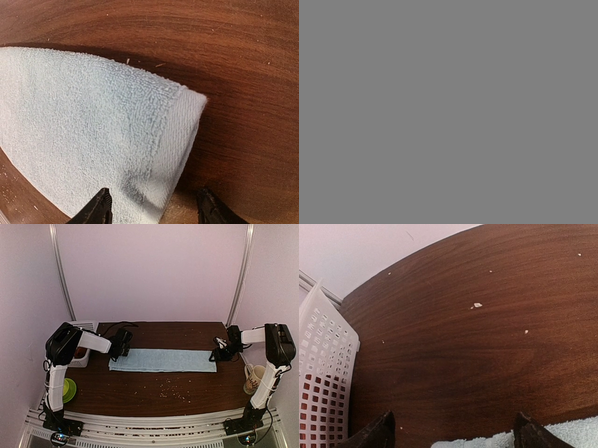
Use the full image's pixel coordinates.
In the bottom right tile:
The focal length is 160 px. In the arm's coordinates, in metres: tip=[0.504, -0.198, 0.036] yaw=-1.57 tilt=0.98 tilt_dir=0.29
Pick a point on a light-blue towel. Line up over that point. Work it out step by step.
Light-blue towel: pixel (574, 432)
Spot straight below the gripper: (465, 421)
Gap right in the image ≈ 0.081 m
Gap up in the image ≈ -0.018 m
Image right, in the arm's axes = (cos(yaw), sin(yaw)) = (cos(-1.57), sin(-1.57)) = (0.001, -1.000)
Image up, in the arm's axes = (-sin(yaw), cos(yaw)) = (1.000, 0.001)
Move = gap right * image right + gap up * image up = 0.081 * (0.001, -1.000) + (-0.018) * (1.000, 0.001) = (-0.018, -0.081) m
Goal = tip + move = (0.504, -0.198) + (-0.018, -0.081) = (0.486, -0.279) m
Length of the move = sqrt((-0.018)^2 + (-0.081)^2) = 0.083 m
Already lined up (within 0.02 m)? 0.083 >= 0.02, so no
